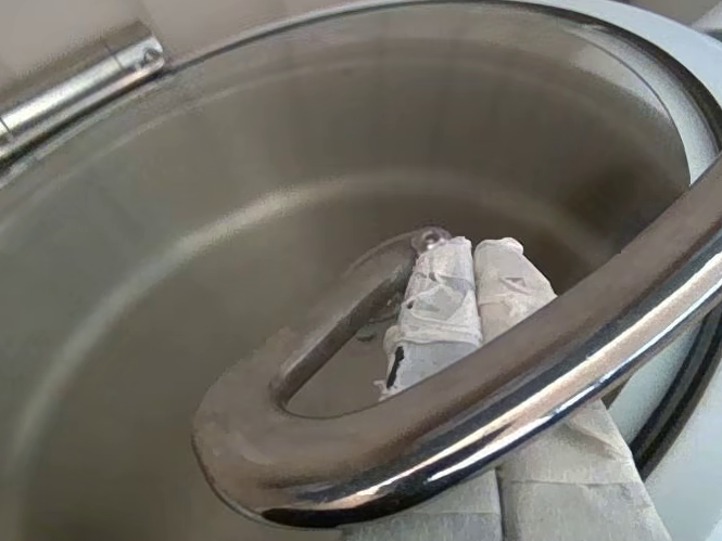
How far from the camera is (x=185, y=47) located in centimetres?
42.5

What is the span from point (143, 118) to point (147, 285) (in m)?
0.083

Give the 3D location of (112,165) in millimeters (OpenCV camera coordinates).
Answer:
(-120, -51, 354)

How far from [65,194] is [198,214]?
0.200 ft

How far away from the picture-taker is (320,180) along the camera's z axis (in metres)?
0.362

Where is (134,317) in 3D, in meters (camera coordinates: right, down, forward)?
(-0.111, 0.024, 0.355)

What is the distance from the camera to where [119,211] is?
1.156 feet

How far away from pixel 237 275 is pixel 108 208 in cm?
6.9

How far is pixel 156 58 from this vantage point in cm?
38.2

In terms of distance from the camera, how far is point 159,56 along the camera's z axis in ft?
1.255

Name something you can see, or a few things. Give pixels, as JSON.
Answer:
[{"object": "curved steel handle", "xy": [585, 339]}]

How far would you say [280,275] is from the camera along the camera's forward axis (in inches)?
14.45

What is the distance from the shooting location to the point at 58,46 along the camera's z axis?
0.388 m

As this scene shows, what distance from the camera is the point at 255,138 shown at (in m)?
0.362
